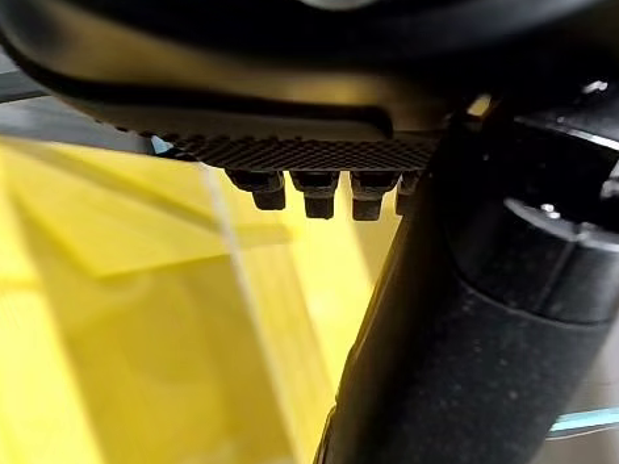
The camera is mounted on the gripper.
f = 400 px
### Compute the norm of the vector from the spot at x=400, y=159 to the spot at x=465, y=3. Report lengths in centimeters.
4 cm

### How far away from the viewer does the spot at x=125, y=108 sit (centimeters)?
6 cm

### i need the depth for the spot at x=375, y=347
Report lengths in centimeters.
7 cm

